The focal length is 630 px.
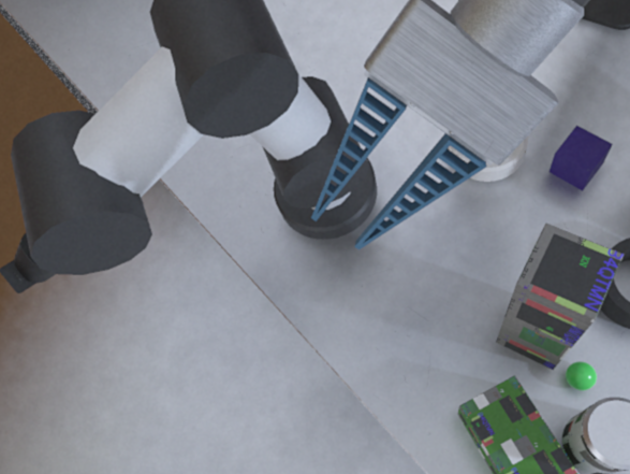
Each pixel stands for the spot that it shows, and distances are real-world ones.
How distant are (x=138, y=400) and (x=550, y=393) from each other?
117.9 cm

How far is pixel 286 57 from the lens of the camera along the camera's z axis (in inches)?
21.16

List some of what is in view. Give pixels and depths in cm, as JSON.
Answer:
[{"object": "can", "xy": [610, 436], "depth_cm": 59.7}, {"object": "cube", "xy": [580, 157], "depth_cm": 78.8}, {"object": "box", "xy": [517, 442], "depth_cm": 65.7}]

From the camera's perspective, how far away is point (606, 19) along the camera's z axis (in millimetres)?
903

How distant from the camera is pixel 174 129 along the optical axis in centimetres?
56.1

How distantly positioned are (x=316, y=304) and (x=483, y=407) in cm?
25.1

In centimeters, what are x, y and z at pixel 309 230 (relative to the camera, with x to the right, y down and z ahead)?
(-0.7, -0.9, 83.5)

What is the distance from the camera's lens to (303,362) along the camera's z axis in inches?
62.84

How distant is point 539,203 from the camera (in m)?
0.826

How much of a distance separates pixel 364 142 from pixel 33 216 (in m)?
0.299

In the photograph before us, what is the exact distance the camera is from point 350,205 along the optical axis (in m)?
0.834

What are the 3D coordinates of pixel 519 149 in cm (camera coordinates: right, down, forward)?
(26.5, -11.3, 82.2)

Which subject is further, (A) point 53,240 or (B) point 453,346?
(B) point 453,346

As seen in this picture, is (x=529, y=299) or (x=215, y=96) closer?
(x=215, y=96)

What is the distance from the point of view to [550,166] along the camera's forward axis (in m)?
0.844

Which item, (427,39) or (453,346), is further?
(453,346)

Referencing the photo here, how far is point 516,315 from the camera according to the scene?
64.0cm

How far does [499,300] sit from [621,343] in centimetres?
14.5
